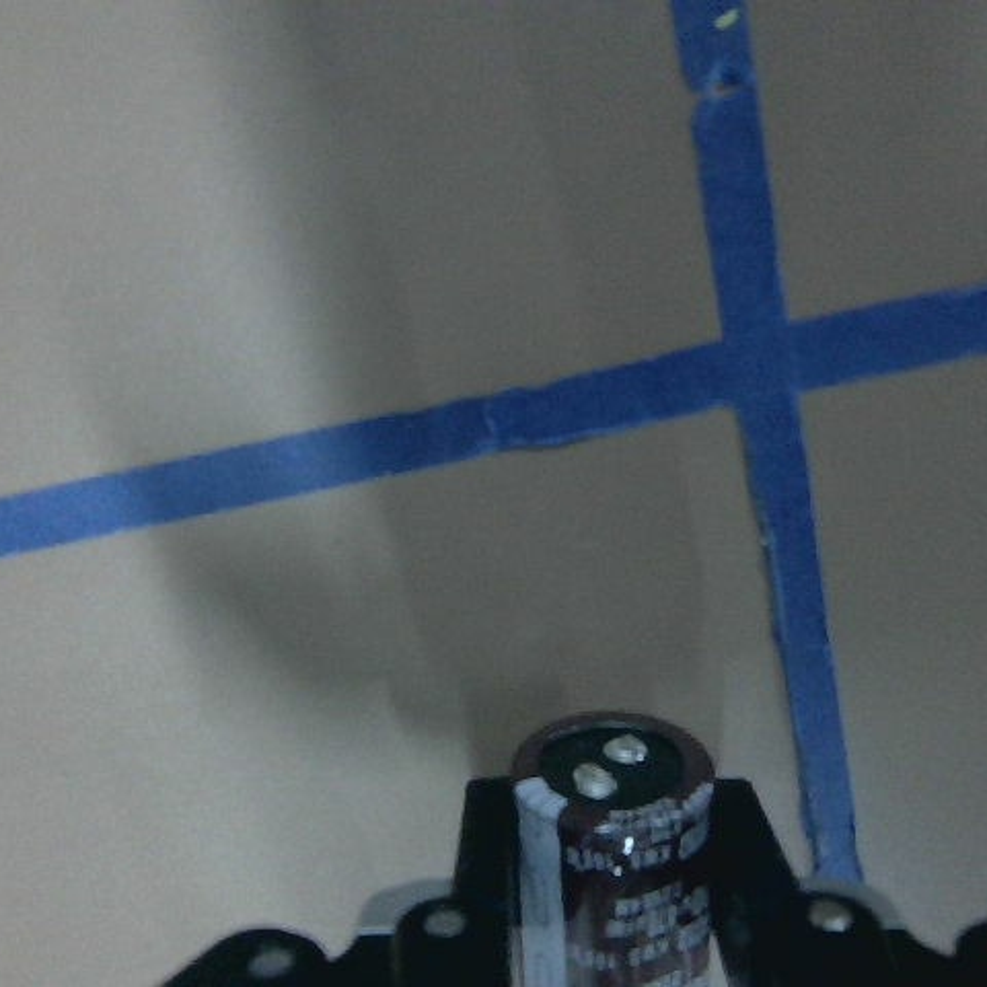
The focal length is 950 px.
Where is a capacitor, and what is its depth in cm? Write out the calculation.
Position in the image: (611, 786)
Opposite edges: (521, 849), (706, 849)
Span in pixels = 706 - 521 = 185 px
Physical span ≈ 2.7 cm
Distance from the camera = focal length × physical span / span in pixels = 950 × 2.7 / 185 = 13.9 cm
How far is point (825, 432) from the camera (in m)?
0.155
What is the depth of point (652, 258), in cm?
14.7
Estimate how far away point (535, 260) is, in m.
0.147
